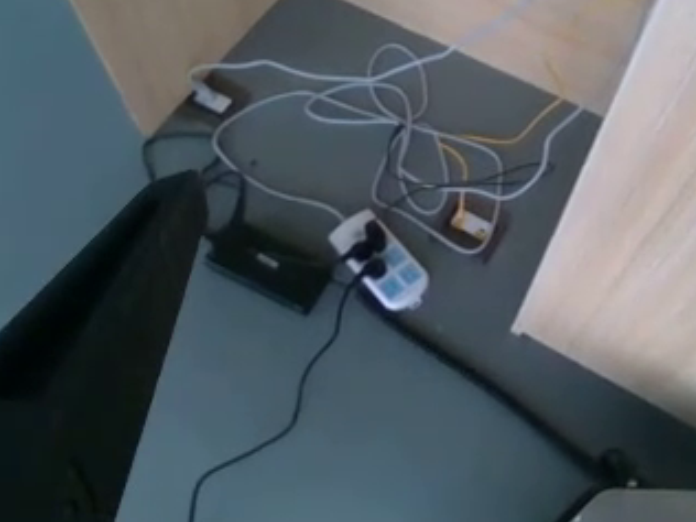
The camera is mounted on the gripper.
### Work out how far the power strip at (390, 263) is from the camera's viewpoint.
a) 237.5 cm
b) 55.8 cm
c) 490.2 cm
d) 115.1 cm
d

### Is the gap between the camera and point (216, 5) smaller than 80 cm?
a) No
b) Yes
a

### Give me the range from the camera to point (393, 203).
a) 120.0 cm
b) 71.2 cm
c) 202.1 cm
a

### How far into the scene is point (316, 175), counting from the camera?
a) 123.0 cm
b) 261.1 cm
a

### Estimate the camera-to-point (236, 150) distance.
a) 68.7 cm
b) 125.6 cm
b

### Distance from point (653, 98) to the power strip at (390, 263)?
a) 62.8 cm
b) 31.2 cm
a

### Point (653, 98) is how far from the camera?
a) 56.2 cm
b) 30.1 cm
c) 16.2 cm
a

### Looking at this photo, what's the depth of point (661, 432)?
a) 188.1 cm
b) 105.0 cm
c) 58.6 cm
b

